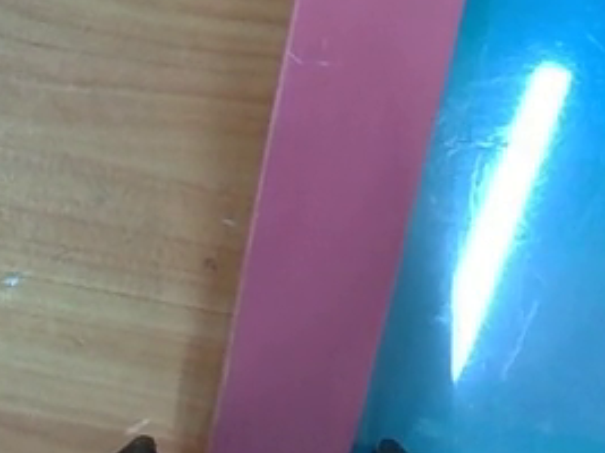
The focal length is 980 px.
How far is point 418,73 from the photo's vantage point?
0.131 meters

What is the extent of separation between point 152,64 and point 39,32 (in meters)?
0.017

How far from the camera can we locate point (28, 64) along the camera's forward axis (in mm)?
144

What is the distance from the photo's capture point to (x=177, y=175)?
149mm

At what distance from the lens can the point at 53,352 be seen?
15.5 cm

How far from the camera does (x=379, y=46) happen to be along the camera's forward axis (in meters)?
0.130

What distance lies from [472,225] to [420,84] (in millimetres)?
28

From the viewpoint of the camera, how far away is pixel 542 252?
151mm

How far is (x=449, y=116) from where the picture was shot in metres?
0.146

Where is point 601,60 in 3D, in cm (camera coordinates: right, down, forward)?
(4.3, -2.4, 14.4)

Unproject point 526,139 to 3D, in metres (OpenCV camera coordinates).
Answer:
(0.033, -0.013, 0.147)

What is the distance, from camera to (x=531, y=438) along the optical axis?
15.9 centimetres

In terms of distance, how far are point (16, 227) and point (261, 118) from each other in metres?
0.041

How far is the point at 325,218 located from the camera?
0.443 ft

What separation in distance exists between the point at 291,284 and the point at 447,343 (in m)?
0.032

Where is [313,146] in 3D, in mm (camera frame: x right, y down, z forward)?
(2, -10, 133)
